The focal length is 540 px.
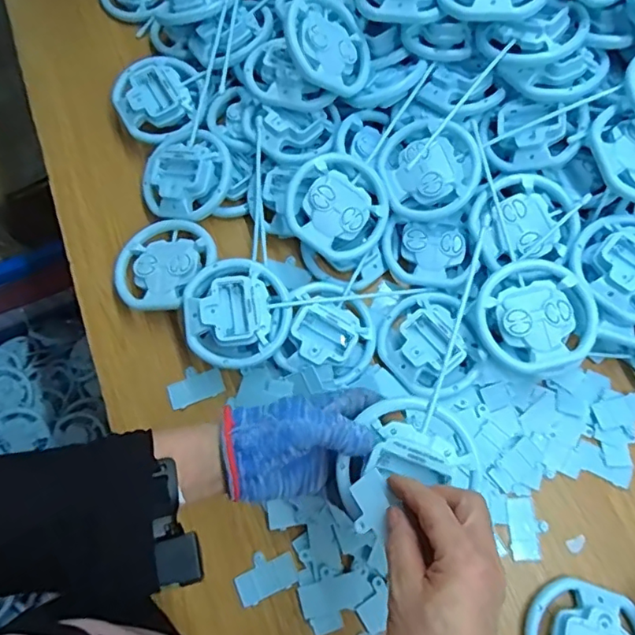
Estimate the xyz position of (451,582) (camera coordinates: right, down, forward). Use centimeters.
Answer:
(7.3, 14.3, 29.9)

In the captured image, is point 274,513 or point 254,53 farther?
point 254,53

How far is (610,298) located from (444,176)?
19.5cm

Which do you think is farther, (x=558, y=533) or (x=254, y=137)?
(x=254, y=137)

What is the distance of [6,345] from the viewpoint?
1146 millimetres

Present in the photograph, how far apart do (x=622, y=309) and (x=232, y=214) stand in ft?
1.324

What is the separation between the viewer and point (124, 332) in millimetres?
566

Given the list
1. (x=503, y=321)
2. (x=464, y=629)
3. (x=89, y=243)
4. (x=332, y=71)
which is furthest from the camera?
(x=89, y=243)

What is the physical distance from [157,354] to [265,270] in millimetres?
140

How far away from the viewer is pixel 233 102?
623mm

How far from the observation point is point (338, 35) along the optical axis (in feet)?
1.802

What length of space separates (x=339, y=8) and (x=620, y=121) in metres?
0.314

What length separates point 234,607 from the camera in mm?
494

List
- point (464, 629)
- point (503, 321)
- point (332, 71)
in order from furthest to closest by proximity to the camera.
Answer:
1. point (332, 71)
2. point (503, 321)
3. point (464, 629)

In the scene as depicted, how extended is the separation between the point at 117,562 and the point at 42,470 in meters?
0.078

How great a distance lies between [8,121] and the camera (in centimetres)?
119.6

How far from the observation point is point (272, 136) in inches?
22.12

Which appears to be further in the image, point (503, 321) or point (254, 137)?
point (254, 137)

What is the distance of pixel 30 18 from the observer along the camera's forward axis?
788mm

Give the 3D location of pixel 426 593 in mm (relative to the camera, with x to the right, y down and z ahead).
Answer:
(60, 150, 304)

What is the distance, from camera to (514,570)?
1.634 ft

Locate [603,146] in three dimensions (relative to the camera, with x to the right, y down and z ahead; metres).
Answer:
(0.275, -0.165, 0.501)

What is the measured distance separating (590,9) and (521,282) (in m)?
0.283
